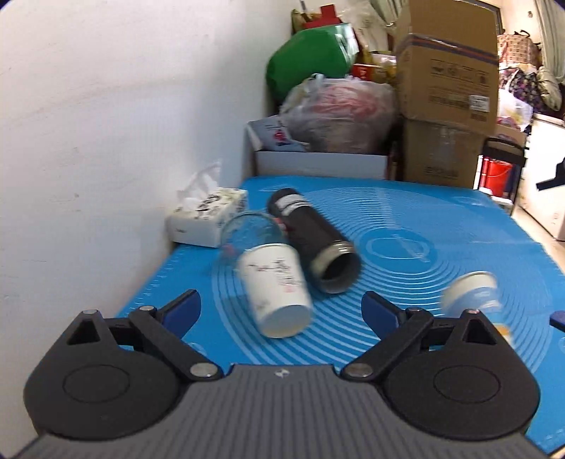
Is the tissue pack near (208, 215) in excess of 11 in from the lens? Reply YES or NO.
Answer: YES.
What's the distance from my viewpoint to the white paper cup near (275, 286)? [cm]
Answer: 23.3 cm.
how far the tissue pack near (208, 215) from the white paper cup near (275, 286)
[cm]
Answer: 19.1 cm.
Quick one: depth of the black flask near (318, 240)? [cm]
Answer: 29.3 cm.
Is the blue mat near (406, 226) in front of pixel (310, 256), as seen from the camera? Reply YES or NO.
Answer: NO.
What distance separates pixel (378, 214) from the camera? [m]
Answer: 0.477 m.
